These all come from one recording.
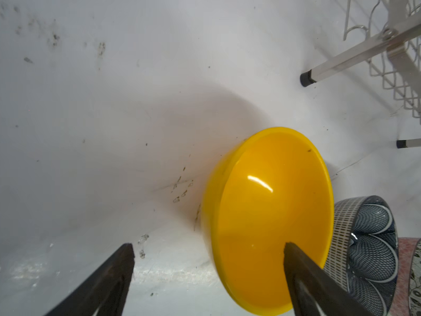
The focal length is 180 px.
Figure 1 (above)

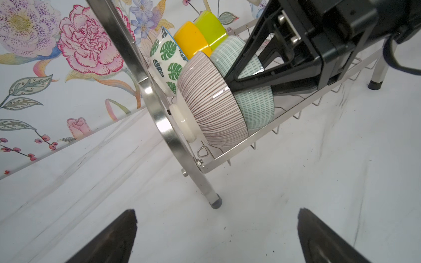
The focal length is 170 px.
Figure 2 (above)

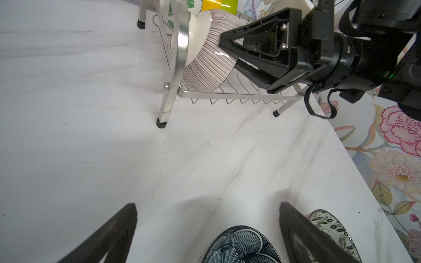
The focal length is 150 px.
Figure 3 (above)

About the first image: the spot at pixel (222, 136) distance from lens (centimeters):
16.5
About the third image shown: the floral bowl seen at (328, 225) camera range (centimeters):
25.4
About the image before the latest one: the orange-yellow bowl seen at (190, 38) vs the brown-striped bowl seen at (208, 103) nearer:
brown-striped bowl
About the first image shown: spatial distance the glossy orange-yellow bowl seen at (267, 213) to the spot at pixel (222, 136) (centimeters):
8.2
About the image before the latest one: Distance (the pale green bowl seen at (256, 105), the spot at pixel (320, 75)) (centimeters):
5.6
